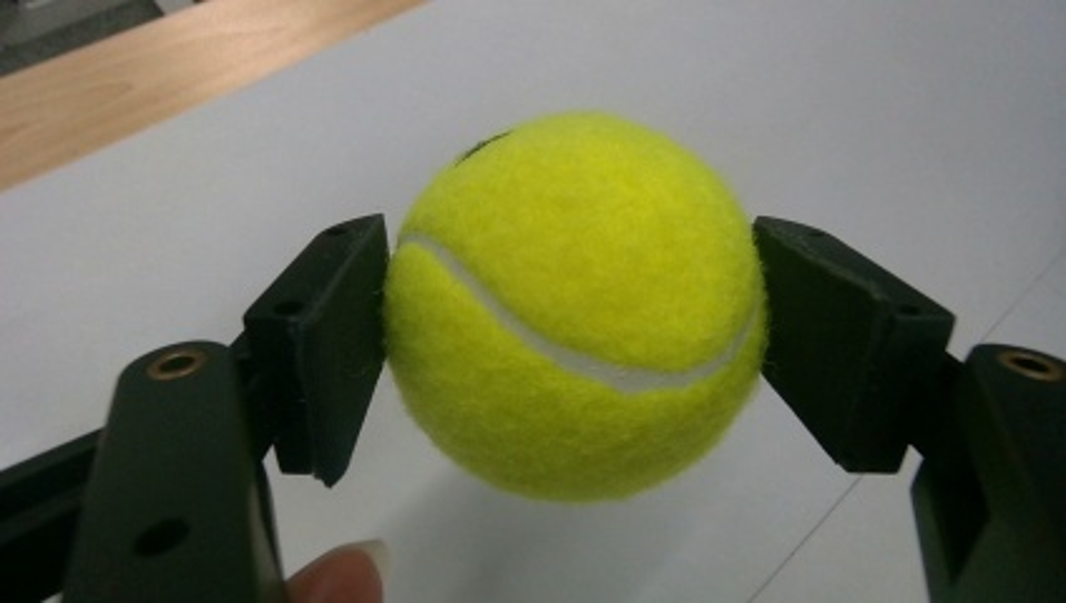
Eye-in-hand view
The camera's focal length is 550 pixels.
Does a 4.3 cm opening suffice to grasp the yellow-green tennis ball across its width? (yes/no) No
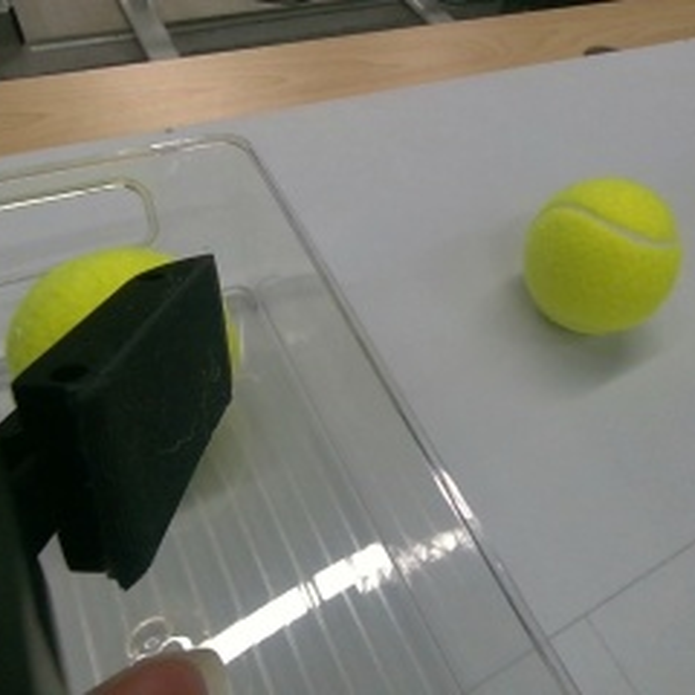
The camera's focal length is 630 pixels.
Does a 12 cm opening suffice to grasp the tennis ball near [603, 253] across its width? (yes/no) Yes
